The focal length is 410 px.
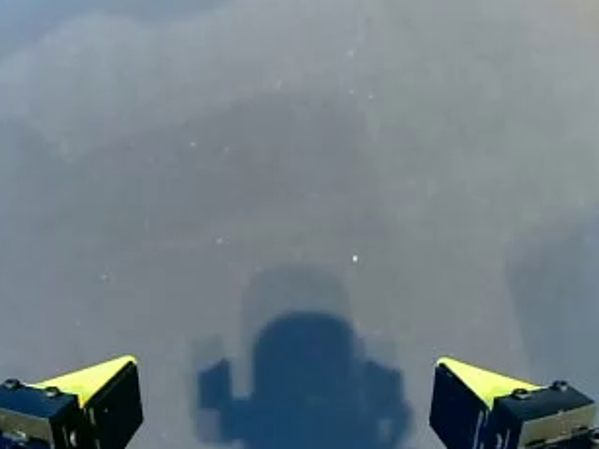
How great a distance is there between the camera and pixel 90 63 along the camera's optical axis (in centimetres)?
28.7

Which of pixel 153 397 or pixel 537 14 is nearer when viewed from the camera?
pixel 153 397

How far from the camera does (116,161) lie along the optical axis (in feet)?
0.888

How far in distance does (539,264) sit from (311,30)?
24.3 centimetres

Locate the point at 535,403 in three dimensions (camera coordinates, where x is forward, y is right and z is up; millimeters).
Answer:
(74, 52, -39)

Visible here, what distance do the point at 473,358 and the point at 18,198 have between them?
35.1cm

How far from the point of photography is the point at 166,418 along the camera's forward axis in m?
0.237

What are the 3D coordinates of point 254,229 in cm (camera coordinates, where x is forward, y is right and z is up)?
(26.2, -2.9, -0.3)

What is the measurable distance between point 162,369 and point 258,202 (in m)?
0.127

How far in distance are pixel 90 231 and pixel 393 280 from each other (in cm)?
20.7

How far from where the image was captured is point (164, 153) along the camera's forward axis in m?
0.271

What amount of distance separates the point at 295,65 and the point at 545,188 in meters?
0.208

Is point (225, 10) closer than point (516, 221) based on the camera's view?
No

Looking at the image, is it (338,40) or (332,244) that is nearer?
(332,244)

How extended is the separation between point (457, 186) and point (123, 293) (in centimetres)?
23.7

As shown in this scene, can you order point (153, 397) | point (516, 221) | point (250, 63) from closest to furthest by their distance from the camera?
point (153, 397) < point (516, 221) < point (250, 63)

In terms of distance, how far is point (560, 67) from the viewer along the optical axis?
28.9cm

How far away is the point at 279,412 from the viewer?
0.785 ft

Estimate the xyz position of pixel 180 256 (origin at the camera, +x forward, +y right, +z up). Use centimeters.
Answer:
(25.8, -7.7, -2.1)

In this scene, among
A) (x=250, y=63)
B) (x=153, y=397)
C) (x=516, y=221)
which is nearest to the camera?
(x=153, y=397)

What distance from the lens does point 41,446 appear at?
61 mm

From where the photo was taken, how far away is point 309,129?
275 mm

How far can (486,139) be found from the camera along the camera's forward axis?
27.5 cm
